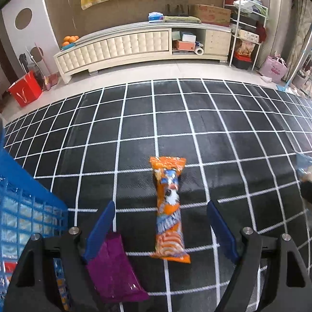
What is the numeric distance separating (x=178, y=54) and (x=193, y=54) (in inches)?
5.67

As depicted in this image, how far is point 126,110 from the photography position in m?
0.229

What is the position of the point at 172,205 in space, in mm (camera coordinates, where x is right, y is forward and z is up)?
(15, 121, -43)

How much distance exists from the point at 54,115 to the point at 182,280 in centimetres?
35.5

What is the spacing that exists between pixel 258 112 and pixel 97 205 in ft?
0.961

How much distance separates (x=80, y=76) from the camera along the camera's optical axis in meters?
1.291

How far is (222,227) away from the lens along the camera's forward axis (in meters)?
0.076

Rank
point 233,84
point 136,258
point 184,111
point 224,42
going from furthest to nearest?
point 224,42, point 233,84, point 184,111, point 136,258

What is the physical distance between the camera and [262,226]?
0.121 m

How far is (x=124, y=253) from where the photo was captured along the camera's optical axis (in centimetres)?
11.9

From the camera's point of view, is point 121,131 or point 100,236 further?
point 121,131

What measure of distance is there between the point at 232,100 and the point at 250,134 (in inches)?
3.15

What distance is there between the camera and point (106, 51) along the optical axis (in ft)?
3.459

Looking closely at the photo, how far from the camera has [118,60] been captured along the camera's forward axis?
1.159 metres

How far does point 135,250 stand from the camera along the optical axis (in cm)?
12.5

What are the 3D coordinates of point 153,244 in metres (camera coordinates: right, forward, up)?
(-0.003, 0.128, -0.087)

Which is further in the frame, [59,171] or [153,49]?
[153,49]
